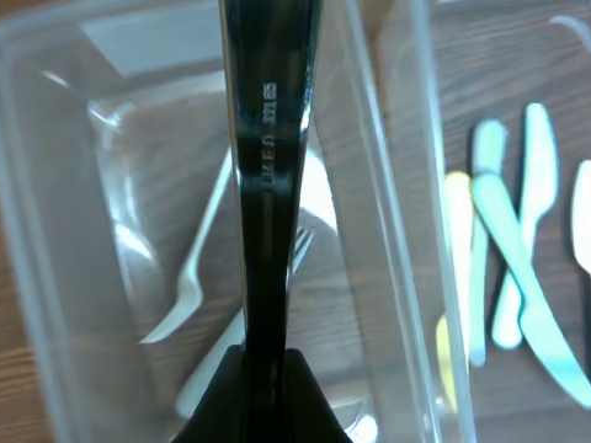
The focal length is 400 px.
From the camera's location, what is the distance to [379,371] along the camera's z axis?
0.299m

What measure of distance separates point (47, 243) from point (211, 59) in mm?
153

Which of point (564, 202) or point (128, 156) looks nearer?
point (128, 156)

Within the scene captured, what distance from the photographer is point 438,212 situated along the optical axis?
0.295m

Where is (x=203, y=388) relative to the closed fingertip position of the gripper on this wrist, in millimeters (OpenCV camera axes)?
(-60, 89, 196)

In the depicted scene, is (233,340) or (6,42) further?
(233,340)

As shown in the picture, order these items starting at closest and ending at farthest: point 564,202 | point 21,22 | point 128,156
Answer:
1. point 21,22
2. point 128,156
3. point 564,202

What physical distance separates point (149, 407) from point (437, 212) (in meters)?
0.255

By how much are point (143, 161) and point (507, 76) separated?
0.880 ft

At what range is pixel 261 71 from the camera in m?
0.064

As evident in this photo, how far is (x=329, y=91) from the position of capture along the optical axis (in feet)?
0.935

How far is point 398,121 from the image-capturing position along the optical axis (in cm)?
29.1

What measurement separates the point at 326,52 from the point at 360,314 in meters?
0.189

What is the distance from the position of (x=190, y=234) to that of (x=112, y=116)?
101 mm

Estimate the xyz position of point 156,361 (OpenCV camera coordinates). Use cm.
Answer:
(-10.2, 10.3, 28.7)

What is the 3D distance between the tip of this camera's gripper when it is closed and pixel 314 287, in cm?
20.0

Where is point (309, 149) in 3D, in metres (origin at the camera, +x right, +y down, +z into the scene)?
(0.010, -0.051, 0.288)

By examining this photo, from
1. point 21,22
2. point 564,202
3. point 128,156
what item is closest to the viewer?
point 21,22

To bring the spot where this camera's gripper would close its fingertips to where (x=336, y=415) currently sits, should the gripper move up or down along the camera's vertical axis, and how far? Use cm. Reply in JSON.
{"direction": "down", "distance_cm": 11.1}

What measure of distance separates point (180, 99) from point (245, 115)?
237 mm

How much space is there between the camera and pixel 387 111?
0.290 metres

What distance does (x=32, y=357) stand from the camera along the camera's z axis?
0.280 m

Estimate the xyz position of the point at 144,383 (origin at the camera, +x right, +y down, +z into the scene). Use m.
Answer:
(-0.112, 0.120, 0.287)

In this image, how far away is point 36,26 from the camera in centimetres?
17.8

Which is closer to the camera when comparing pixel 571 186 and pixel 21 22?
pixel 21 22

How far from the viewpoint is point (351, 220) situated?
293mm

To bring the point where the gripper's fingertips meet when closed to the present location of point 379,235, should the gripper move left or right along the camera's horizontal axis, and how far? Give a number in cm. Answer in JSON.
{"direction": "right", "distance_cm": 6.8}
